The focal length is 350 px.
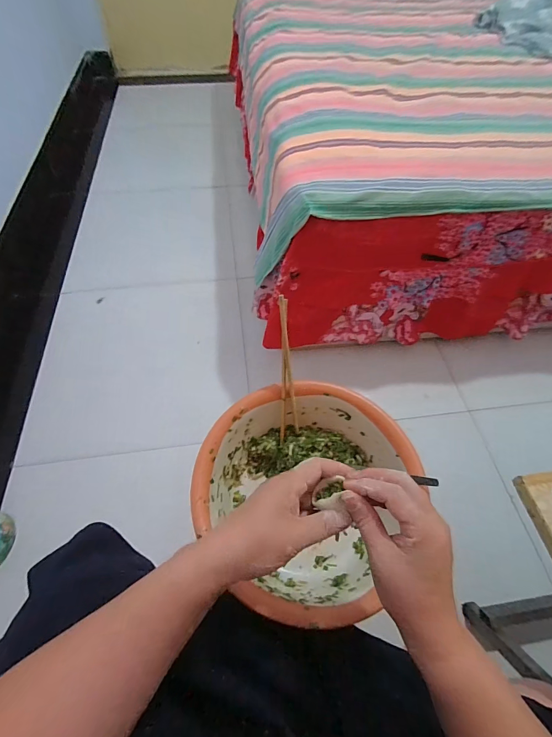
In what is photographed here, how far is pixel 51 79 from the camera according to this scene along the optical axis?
1.63m

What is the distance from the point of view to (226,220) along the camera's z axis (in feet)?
4.66

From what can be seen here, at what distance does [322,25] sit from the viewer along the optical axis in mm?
1210

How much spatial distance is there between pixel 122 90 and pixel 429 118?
1979 mm

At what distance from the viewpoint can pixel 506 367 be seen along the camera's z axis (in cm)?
116.6

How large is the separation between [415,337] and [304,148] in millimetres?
569

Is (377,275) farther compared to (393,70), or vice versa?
(393,70)

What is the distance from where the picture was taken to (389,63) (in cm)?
100.1

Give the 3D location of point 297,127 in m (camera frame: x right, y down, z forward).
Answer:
(0.049, -0.545, 0.783)

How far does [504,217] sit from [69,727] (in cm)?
96.1

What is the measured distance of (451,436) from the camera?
95.3 centimetres

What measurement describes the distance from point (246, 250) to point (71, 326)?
0.66 metres

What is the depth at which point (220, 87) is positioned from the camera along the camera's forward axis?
2.00 meters

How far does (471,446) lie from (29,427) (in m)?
1.15

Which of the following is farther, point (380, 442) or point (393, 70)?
point (393, 70)

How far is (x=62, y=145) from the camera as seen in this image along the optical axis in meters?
1.68

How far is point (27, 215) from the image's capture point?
4.200ft

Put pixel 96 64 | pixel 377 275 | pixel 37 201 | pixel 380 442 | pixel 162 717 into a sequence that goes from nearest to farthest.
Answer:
1. pixel 162 717
2. pixel 380 442
3. pixel 377 275
4. pixel 37 201
5. pixel 96 64

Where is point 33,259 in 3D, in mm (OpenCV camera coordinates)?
(-890, -401, 1272)

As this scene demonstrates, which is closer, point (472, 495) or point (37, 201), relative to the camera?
point (472, 495)

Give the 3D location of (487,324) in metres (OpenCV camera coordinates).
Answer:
(0.634, -0.132, 1.038)

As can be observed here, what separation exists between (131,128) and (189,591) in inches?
88.11

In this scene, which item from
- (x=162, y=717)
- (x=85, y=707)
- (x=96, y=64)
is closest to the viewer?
(x=85, y=707)
